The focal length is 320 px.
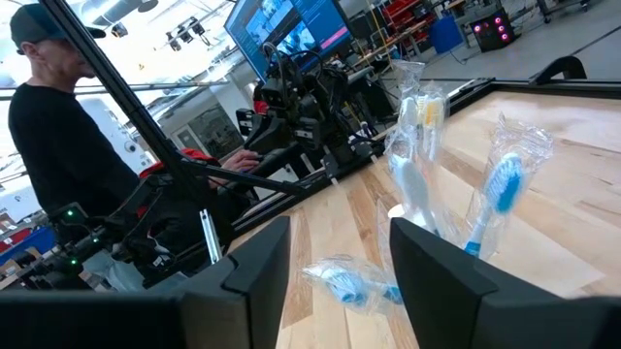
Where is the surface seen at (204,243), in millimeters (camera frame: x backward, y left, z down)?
(-840, 285, 183)

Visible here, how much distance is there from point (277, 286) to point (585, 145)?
467mm

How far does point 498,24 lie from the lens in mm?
4351

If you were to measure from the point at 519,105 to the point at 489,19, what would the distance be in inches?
191.92

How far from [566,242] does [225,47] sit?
18.535 ft

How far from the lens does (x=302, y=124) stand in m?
0.581

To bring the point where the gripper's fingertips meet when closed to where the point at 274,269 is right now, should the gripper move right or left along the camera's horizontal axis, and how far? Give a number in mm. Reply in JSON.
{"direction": "left", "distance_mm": 20}

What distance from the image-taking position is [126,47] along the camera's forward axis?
476.9 cm

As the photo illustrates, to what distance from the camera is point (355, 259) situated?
436 mm

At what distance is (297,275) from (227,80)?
211.68 inches

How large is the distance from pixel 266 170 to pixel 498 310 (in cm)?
116.5

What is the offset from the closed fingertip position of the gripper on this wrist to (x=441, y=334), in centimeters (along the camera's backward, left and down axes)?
(3.8, -1.9, 1.8)

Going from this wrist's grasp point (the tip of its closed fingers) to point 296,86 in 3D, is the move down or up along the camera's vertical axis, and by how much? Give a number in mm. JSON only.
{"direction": "up", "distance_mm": 199}

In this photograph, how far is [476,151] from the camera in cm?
52.3

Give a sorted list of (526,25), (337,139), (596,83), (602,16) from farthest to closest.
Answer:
(526,25) → (602,16) → (337,139) → (596,83)

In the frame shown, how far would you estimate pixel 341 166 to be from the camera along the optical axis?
2.522 ft

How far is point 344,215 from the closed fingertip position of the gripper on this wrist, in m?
0.476

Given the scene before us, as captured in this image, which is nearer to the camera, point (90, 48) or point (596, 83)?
point (596, 83)

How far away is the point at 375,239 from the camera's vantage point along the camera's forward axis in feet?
1.510

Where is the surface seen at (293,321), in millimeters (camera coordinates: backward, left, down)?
(-398, 22, 186)

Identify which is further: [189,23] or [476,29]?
[189,23]

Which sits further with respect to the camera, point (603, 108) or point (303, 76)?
point (303, 76)

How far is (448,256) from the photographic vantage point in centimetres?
7.4

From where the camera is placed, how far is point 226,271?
0.067 m

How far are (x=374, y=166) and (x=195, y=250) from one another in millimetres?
520

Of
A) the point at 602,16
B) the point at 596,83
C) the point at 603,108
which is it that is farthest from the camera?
the point at 602,16

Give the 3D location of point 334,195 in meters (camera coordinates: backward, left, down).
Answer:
(-0.701, -0.052, 0.045)
